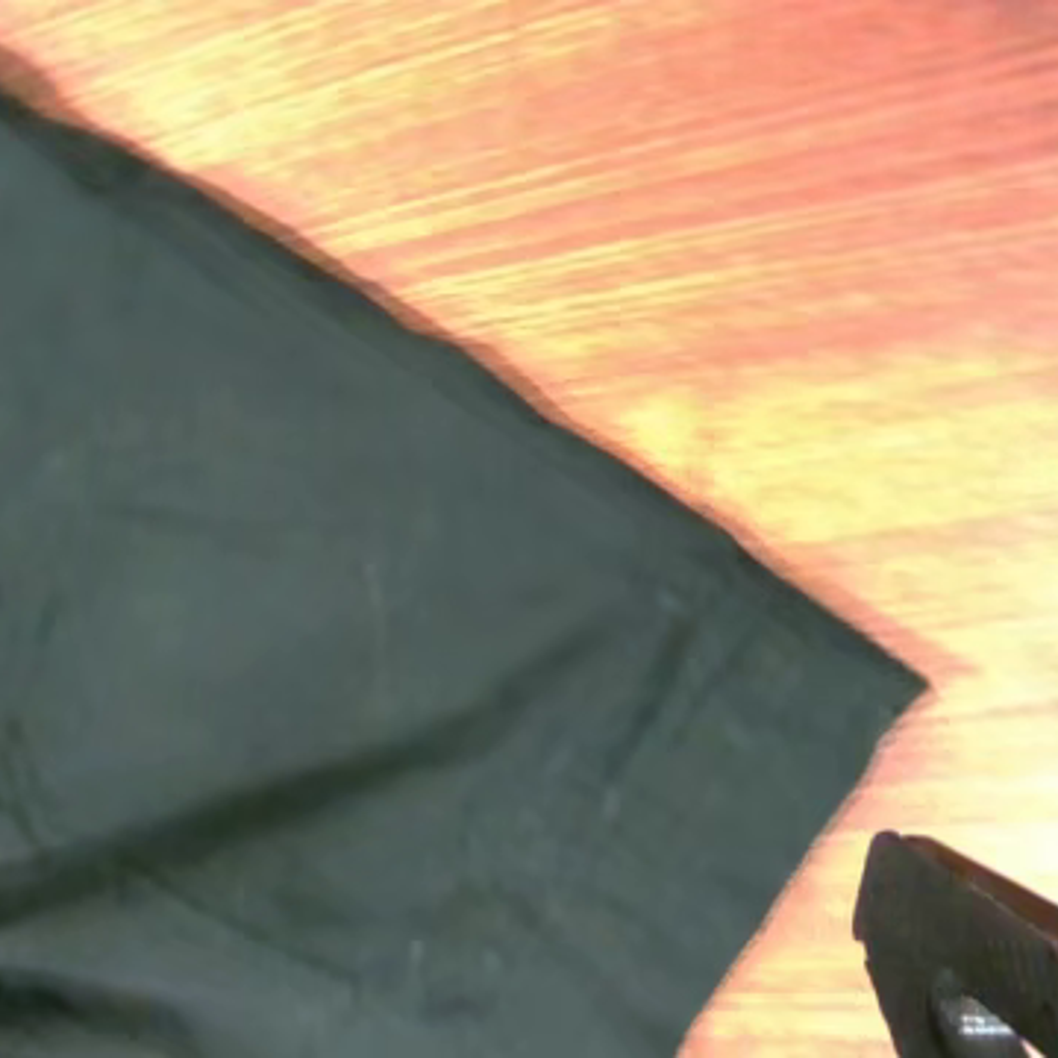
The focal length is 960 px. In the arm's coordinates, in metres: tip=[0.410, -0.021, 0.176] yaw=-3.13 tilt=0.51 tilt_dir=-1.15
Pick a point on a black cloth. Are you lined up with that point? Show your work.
Black cloth: pixel (30, 542)
Going straight down, the gripper lands at: (567, 667)
Offset right in the image ~ -0.181 m
Offset up in the image ~ 0.037 m
Image right, in the arm's axes = (cos(yaw), sin(yaw)) = (cos(-3.13), sin(-3.13)) = (-1.000, -0.012)
Image up, in the arm's axes = (-sin(yaw), cos(yaw)) = (0.012, -1.000)
Move = offset right * image right + offset up * image up = -0.181 * (-1.000, -0.012) + 0.037 * (0.012, -1.000) = (0.181, -0.035) m
Target = tip + move = (0.410, -0.021) + (0.181, -0.035) = (0.591, -0.056) m
Length of the move = sqrt(0.181**2 + (-0.035)**2) = 0.184 m
Lined up (within 0.02 m)? 0.184 >= 0.02, so no
